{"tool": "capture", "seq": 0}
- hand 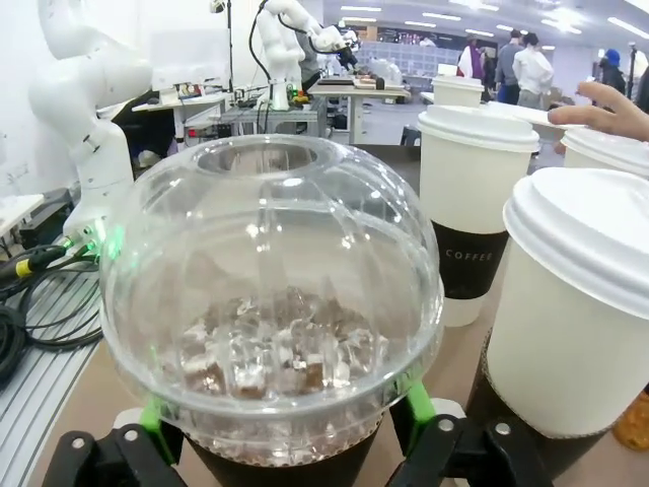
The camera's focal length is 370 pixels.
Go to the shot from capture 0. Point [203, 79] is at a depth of 204 cm.
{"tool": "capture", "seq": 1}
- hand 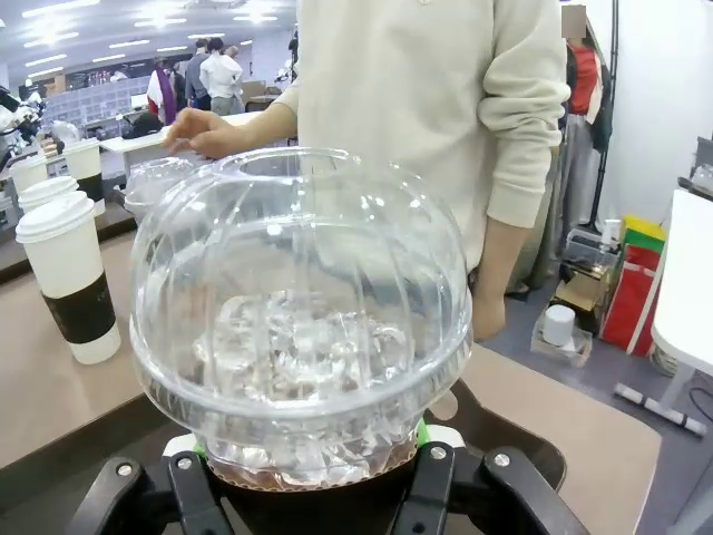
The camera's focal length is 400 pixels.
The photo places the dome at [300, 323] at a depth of 8 cm.
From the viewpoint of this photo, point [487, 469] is 9 cm away.
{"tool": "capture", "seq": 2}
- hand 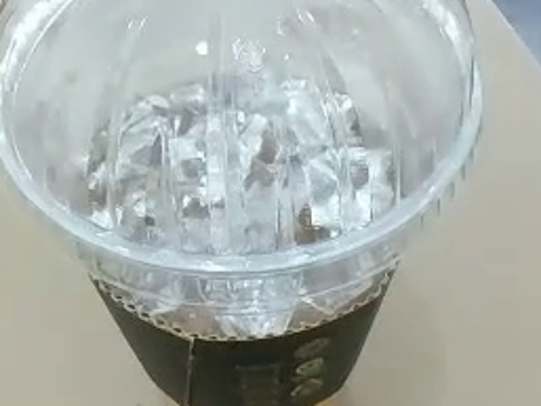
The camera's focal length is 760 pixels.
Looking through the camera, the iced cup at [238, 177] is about 11 cm away.
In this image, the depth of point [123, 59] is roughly 11 cm.
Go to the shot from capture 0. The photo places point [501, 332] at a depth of 13 cm.
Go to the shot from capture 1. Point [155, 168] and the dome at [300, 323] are 37 cm apart.
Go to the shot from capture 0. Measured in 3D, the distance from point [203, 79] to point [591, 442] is 242 cm.
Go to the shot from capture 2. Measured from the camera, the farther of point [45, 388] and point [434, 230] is point [434, 230].
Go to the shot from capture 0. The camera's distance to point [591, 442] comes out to 11 cm.
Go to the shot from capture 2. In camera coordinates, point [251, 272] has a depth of 11 cm.
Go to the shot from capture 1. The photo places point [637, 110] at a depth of 204 cm.
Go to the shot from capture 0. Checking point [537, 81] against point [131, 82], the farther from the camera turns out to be point [537, 81].
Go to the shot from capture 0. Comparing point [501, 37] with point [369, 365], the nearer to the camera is point [369, 365].
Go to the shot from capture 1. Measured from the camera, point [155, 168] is 37 cm away.
